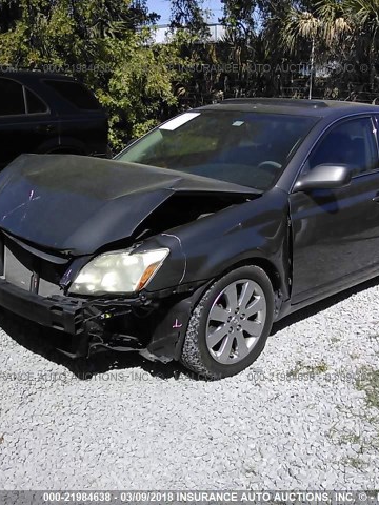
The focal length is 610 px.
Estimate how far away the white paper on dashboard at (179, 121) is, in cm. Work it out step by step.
Endpoints: (158, 129), (200, 113)
Real size ≈ 36.4 cm
Size in the image = √((200 - 158)² + (129 - 113)²) = 45 px
Depth = focal length × real size / size in the image = 610 × 36.4 / 45 = 493.4 cm
